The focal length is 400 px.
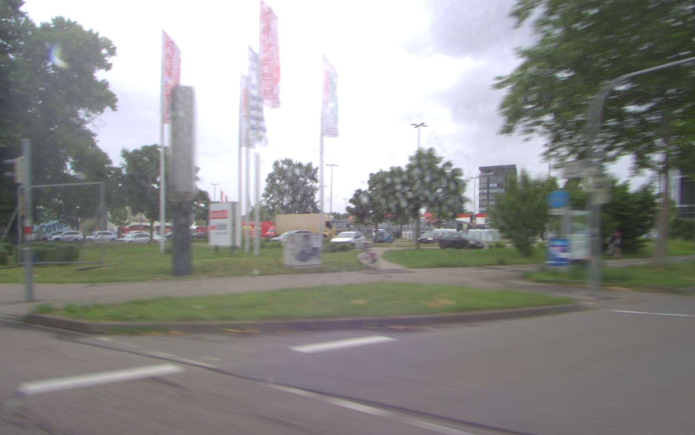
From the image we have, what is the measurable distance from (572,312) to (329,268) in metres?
8.38

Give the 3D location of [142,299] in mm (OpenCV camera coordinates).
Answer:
(-4067, 1558, 7738)

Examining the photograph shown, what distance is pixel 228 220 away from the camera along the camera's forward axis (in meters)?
18.6

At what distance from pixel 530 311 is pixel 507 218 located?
17.0m

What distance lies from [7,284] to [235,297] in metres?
6.95

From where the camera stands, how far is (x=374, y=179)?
142 feet

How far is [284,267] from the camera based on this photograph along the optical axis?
48.1 ft

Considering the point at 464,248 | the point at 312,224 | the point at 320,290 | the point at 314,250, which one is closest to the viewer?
the point at 320,290

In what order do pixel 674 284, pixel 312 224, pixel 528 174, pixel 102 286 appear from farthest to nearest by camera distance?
pixel 312 224 → pixel 528 174 → pixel 674 284 → pixel 102 286

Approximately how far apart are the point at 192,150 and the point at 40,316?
5.61m

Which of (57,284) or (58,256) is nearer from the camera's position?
(57,284)

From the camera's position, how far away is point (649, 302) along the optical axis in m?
9.78

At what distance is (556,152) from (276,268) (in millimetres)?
12080

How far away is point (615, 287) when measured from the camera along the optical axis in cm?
1178

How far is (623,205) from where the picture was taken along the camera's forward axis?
85.1 ft

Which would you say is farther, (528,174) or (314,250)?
(528,174)

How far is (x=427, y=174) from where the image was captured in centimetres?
2738

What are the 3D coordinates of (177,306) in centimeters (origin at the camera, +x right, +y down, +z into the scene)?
(-309, 156, 712)

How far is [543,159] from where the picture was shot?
17245mm

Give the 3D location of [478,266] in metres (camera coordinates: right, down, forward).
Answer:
(5.82, 2.10, 18.09)

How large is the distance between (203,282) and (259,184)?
8.17m

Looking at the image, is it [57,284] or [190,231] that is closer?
[57,284]

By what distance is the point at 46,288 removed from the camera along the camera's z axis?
9.84 m
